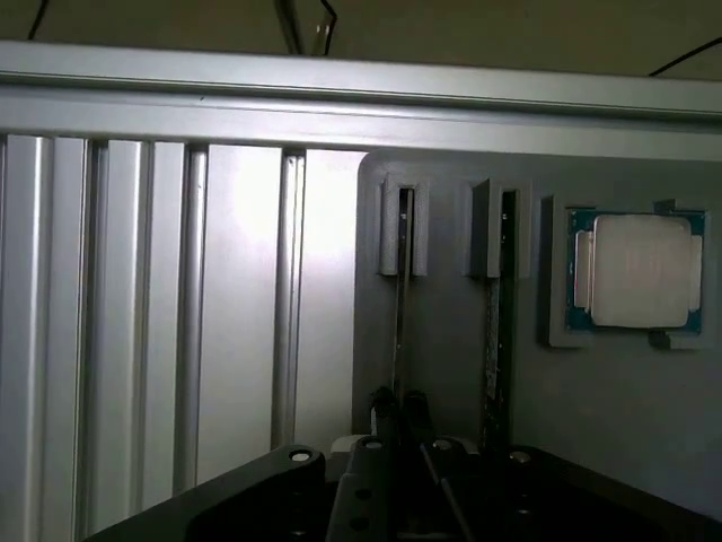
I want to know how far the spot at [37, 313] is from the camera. 179 millimetres.
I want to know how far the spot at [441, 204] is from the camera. 176 millimetres.
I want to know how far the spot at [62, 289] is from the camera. 179 millimetres.
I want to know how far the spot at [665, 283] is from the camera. 165 millimetres.
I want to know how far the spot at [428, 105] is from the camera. 185 millimetres.
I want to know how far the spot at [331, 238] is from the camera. 180 millimetres.
